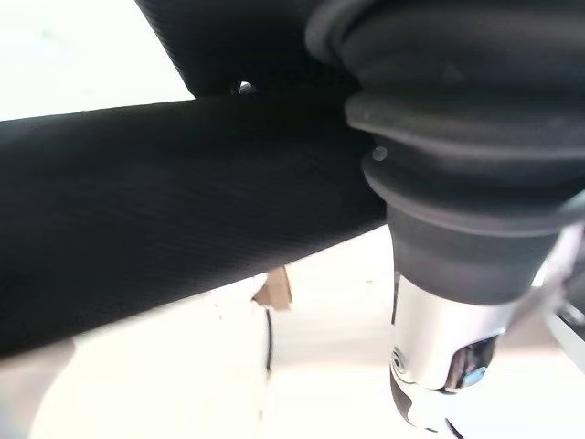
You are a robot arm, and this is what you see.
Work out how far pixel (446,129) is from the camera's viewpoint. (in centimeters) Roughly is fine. Estimated at 5 centimeters.
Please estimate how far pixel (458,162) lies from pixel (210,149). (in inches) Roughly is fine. 2 inches or so.
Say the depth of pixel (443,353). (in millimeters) Looks like 75 millimeters.
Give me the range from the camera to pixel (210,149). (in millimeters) 65 millimeters from the camera.
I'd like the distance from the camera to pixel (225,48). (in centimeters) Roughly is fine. Roughly 7 centimeters from the viewpoint.
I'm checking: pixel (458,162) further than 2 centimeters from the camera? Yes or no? yes
